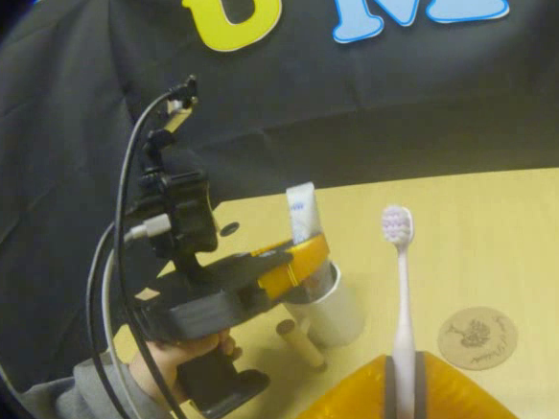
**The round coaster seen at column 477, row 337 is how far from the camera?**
Roughly 0.234 m from the viewpoint.

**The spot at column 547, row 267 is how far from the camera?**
Roughly 0.264 m from the viewpoint.

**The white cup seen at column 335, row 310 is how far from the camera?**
Roughly 0.282 m from the viewpoint.

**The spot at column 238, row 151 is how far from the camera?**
Roughly 0.932 m from the viewpoint.

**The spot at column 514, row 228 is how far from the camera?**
Roughly 0.356 m from the viewpoint.

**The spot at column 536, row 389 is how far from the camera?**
Roughly 0.155 m from the viewpoint.

